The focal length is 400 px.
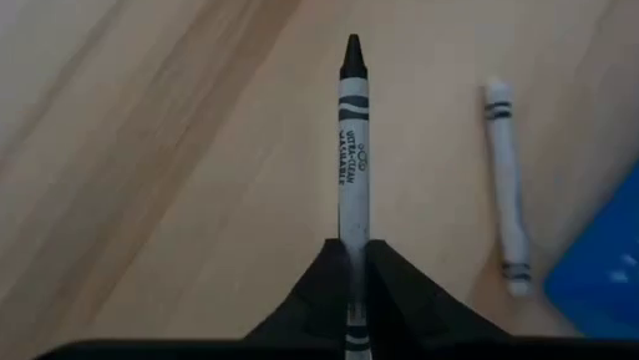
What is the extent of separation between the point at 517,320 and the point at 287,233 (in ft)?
0.31

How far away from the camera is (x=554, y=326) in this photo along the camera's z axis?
0.504 feet

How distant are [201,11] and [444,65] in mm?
92

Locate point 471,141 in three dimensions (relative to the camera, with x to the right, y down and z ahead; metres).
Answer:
(0.058, -0.015, 0.155)

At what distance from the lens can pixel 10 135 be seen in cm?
12.5

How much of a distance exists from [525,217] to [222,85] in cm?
12.4

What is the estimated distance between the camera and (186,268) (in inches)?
5.14

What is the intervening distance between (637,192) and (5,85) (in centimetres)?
21.6

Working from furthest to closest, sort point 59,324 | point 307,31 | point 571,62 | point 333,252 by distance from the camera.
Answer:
point 571,62, point 307,31, point 59,324, point 333,252

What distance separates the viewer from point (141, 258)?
0.13 metres

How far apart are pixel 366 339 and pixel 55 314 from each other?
9.7 cm

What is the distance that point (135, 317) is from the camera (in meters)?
0.13

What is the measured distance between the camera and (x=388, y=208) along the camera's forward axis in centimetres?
14.6

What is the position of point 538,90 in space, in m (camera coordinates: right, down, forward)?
(0.089, -0.036, 0.164)

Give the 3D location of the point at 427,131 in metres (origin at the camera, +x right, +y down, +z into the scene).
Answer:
(0.041, -0.018, 0.152)

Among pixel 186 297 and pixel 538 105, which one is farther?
pixel 538 105

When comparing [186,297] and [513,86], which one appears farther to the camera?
[513,86]

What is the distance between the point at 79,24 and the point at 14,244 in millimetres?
73

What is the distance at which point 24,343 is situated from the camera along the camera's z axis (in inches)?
4.70

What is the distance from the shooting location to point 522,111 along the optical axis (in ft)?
0.53

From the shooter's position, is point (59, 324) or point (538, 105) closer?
point (59, 324)

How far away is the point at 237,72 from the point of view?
5.55 inches

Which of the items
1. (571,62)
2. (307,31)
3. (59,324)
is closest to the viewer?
(59,324)
